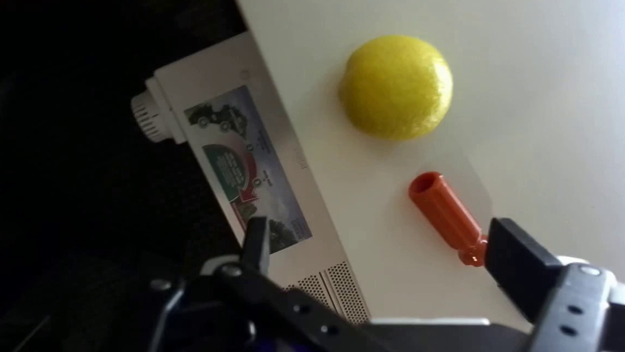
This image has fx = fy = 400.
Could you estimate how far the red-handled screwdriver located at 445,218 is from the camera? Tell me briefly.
11.7 inches or so.
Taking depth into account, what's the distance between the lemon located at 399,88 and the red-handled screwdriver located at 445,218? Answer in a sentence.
It's about 4.2 inches.
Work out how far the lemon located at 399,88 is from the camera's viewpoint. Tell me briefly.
Somewhere near 10.0 inches.
